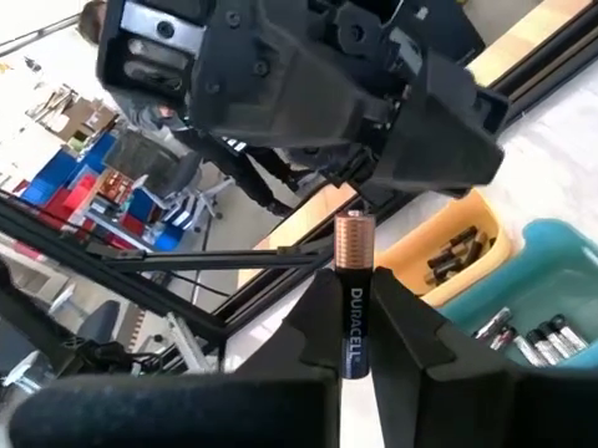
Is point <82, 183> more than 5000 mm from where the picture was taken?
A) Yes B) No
B
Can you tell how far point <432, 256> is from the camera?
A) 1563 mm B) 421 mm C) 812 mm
B
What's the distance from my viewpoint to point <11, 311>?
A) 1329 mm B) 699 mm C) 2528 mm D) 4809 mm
B
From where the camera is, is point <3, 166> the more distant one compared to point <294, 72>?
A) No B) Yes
B
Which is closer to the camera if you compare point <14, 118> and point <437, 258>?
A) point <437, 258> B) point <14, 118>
A
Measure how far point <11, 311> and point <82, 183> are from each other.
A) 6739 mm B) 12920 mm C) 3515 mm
C
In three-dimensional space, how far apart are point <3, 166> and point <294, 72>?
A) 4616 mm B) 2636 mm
A
